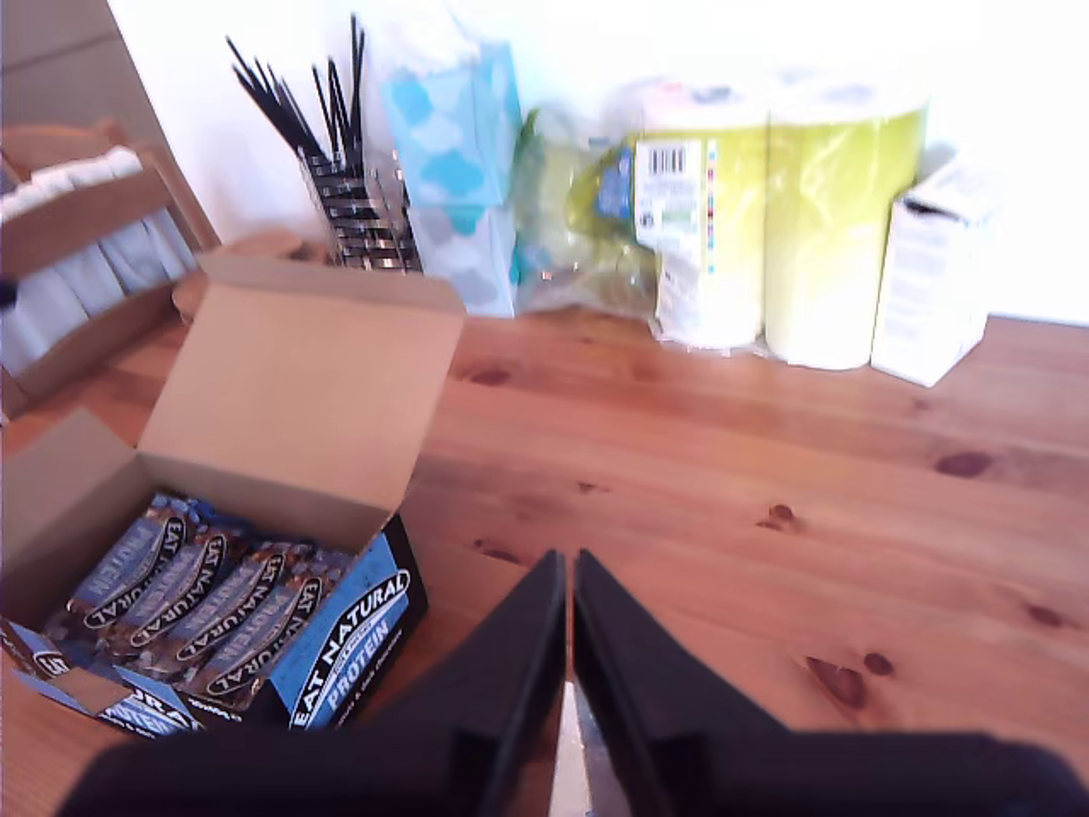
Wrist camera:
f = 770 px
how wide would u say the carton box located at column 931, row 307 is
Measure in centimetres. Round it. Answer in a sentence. The carton box located at column 931, row 307 measures 8 cm across.
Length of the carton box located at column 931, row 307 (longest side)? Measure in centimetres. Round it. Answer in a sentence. The actual length of the carton box located at column 931, row 307 is close to 18 cm.
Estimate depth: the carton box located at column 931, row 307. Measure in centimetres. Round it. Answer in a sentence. Along the camera's viewing axis, the carton box located at column 931, row 307 is 61 cm out.
